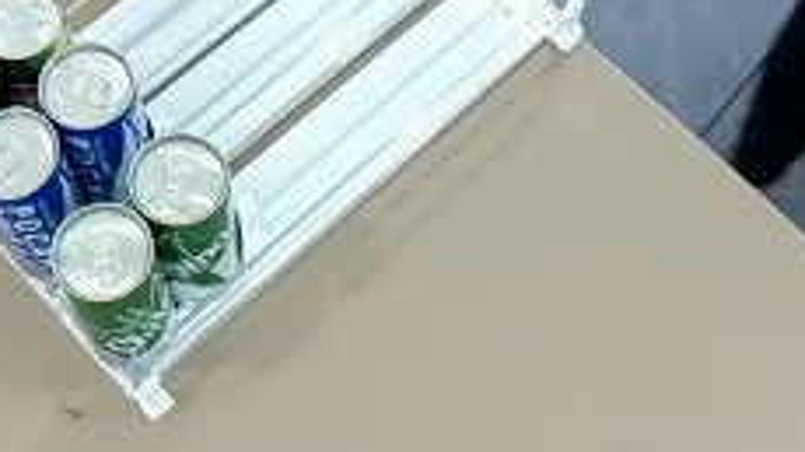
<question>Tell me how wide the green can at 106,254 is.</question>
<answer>It measures about 4.7 cm.</answer>
